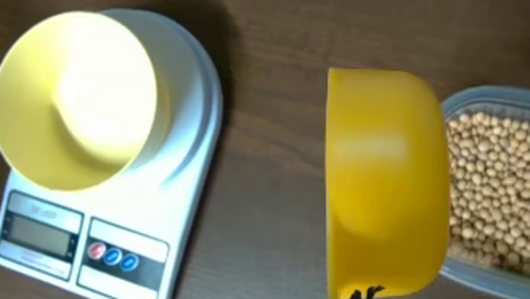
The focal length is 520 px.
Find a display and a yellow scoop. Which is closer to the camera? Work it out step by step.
Display: at (42, 237), depth ≈ 40.2 cm
Yellow scoop: at (387, 171), depth ≈ 9.7 cm
Comparison: 9.7 < 40.2
Closer: yellow scoop
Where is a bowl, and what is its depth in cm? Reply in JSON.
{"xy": [506, 102], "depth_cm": 31.0}
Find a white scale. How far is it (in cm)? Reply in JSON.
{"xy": [95, 240], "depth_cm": 39.3}
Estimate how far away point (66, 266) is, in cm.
39.9
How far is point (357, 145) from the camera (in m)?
0.098
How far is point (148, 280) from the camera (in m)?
0.386
